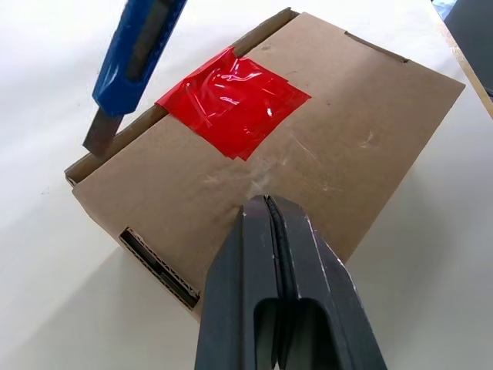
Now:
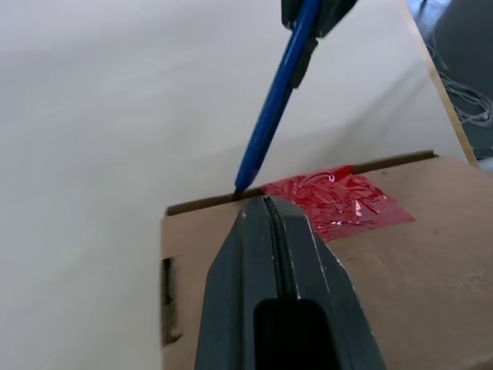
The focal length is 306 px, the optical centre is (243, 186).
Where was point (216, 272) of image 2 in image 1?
on the gripper
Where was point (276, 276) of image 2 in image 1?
on the gripper
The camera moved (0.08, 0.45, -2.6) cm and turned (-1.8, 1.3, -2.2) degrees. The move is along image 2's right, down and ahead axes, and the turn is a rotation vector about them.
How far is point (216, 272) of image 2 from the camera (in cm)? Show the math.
Same point in image 1: it moves with the camera, so can't triangulate
Depth by eye ≈ 6.5 cm
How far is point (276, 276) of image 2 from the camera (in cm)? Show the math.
Same point in image 1: it moves with the camera, so can't triangulate
Depth by eye ≈ 6.1 cm
